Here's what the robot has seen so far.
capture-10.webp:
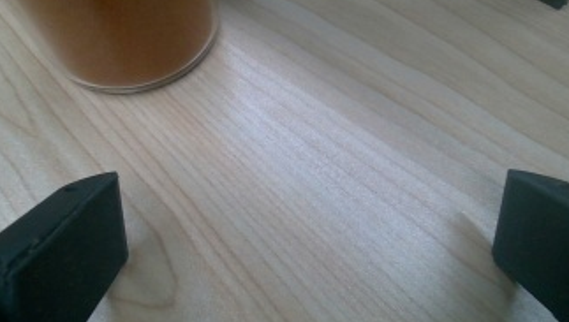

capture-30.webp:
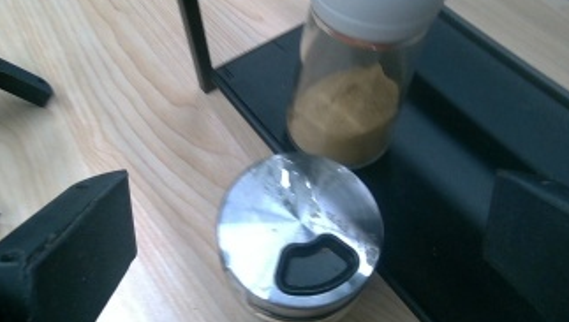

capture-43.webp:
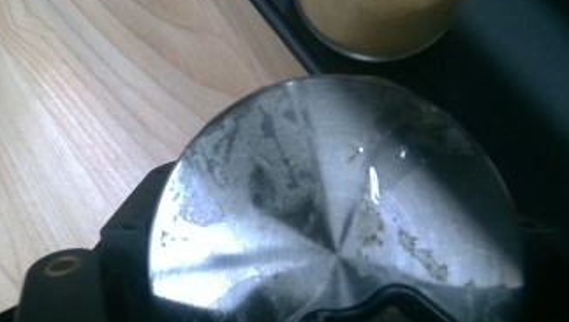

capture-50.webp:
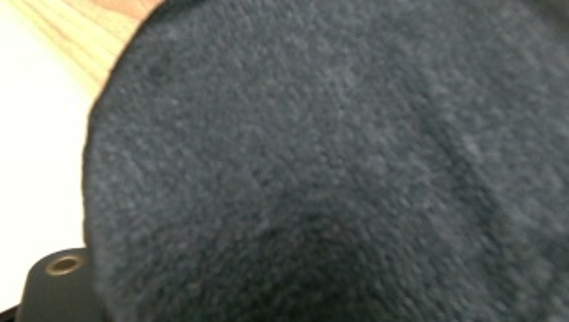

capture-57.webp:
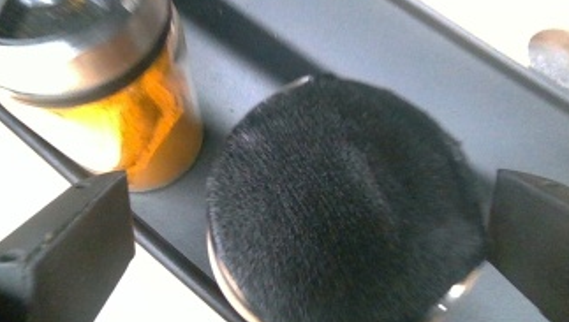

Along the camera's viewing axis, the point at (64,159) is 20 cm out.
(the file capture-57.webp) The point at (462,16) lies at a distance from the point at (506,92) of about 6 cm.
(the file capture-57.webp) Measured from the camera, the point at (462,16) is 25 cm away.
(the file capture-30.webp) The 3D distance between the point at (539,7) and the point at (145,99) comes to 36 cm.
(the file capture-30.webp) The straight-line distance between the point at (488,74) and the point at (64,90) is 33 cm.
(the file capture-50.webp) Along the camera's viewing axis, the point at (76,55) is 25 cm out.
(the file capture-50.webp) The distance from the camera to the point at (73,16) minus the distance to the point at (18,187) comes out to 4 cm.
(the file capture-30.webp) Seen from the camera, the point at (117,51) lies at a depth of 31 cm.
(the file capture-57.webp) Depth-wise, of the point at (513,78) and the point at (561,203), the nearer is the point at (561,203).
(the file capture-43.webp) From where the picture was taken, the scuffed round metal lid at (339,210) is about 7 cm away.
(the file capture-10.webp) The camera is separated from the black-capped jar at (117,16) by 8 cm.
